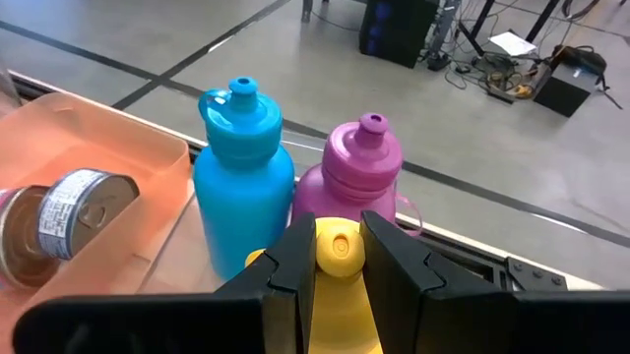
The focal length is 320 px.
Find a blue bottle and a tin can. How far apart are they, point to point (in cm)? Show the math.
Blue bottle: at (243, 172), depth ≈ 20.6 cm
Tin can: at (89, 197), depth ≈ 25.3 cm
Gap across the image ≈ 13.5 cm
Depth gap = 25.3 - 20.6 = 4.7 cm
Distance = √(gap across the image² + depth gap²) = √(13.5² + 4.7²) = 14.3 cm
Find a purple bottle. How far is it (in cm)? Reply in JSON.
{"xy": [346, 186], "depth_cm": 18.9}
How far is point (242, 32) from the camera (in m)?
2.484
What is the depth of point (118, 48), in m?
2.105
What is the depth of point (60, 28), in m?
2.179
